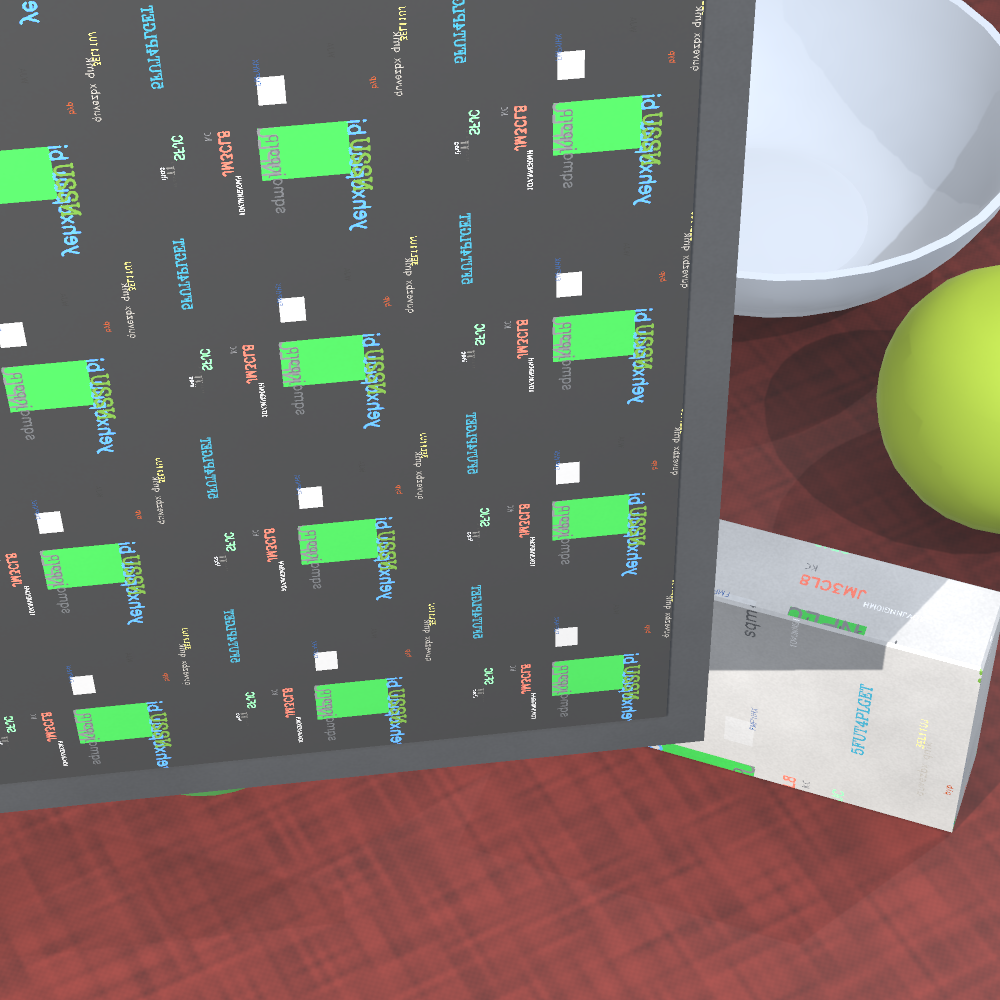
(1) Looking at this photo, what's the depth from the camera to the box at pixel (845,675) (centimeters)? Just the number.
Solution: 69.1
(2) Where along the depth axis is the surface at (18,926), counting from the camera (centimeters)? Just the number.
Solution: 70.7
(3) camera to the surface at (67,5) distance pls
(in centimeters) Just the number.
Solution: 44.0
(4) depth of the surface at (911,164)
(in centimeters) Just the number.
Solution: 88.8
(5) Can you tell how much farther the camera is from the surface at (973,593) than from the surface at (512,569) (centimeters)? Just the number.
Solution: 13.1
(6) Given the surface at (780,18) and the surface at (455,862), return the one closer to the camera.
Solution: surface at (455,862)
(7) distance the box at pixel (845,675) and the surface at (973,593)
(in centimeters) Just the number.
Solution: 3.8
